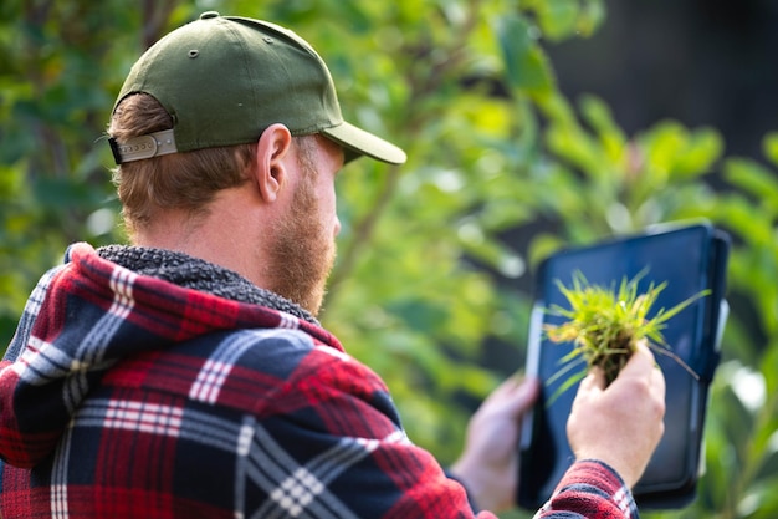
Width of the tablet case greater than 0.07 m? Answer: Yes.
What's the 3D distance the tablet case at pixel [681, 334] to the green baseball cap at pixel [240, 91]? Answer: 0.49 m.
which is nearer, the tablet case or the green baseball cap Answer: The green baseball cap.
What's the camera's distance to the green seedling? Answer: 1.41 m.
How long is the green seedling from one end to the other? Answer: 0.15 m.
